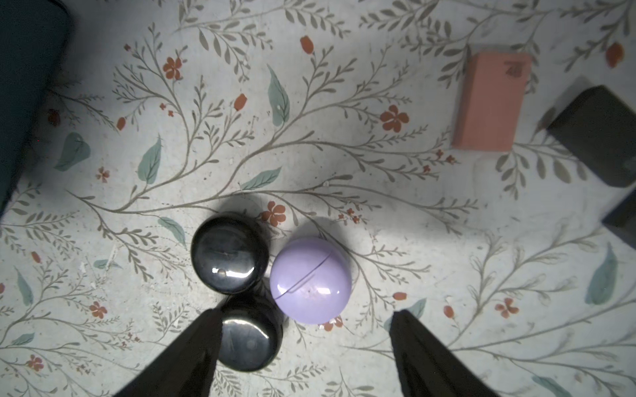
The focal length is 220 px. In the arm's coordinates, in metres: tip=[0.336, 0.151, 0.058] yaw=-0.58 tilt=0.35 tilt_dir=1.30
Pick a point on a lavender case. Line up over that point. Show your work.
Lavender case: at (310, 280)
Where the gripper would land: (316, 283)
Offset right in the image ≈ -0.003 m
Offset up in the image ≈ 0.001 m
Image right, in the arm's axes = (cos(yaw), sin(yaw)) = (cos(-0.58), sin(-0.58)) = (0.836, -0.548)
Image up, in the arm's axes = (-sin(yaw), cos(yaw)) = (0.548, 0.836)
Move = offset right · image right + offset up · image up = -0.003 · (0.836, -0.548) + 0.001 · (0.548, 0.836) = (-0.002, 0.002) m
New position = tip + move = (0.336, 0.151) + (-0.002, 0.002) = (0.334, 0.153) m
Distance to move = √((-0.002)² + 0.002²) = 0.003 m
Lined up before moving (within 0.02 m)? 0.003 < 0.02, so yes
